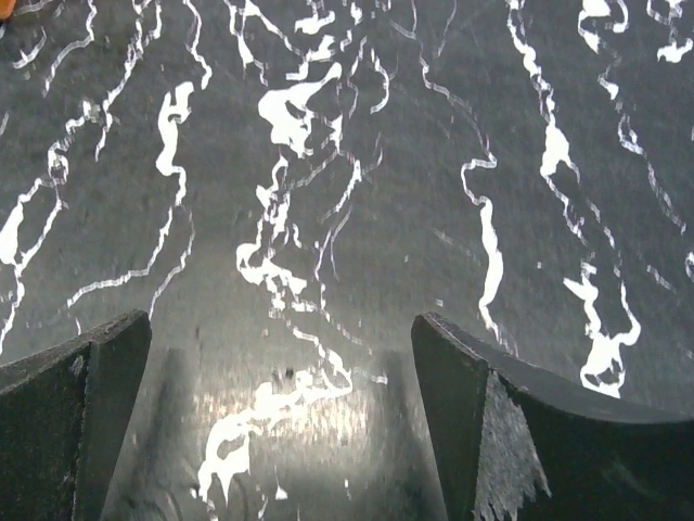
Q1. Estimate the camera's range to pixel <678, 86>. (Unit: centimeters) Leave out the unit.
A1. 25.5

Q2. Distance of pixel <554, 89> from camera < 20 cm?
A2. no

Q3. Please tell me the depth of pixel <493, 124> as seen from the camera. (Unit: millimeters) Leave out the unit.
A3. 232

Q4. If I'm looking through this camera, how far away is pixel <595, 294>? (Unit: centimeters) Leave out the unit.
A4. 19.9

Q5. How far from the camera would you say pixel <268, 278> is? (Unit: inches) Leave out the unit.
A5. 7.3

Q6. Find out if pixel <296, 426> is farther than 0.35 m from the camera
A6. no

